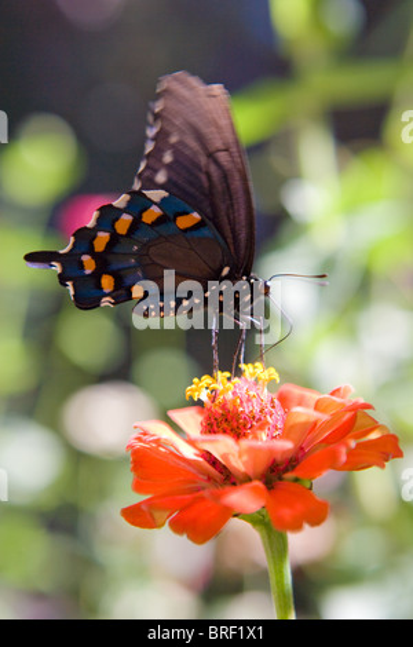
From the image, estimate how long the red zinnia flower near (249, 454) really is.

5.1 cm.

